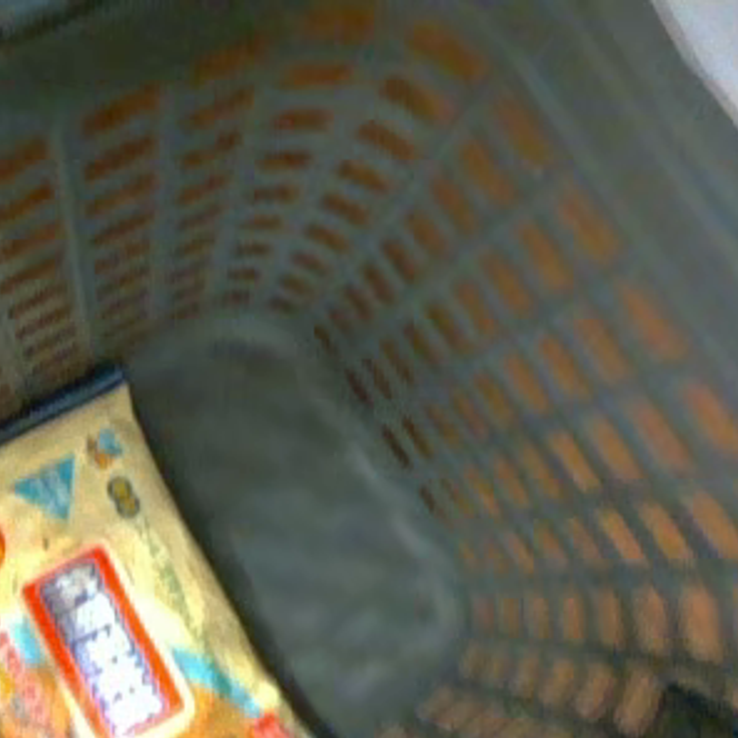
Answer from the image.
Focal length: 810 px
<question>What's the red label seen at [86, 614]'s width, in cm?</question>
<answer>Approximately 3.9 cm.</answer>
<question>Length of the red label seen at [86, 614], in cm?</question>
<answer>8.3 cm or so.</answer>
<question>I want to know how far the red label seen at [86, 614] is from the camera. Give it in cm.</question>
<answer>Estimated at 36.5 cm.</answer>
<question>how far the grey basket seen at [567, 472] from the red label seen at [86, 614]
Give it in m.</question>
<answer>Close to 0.215 m.</answer>
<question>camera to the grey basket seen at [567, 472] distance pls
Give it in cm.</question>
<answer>Its depth is about 31.6 cm.</answer>
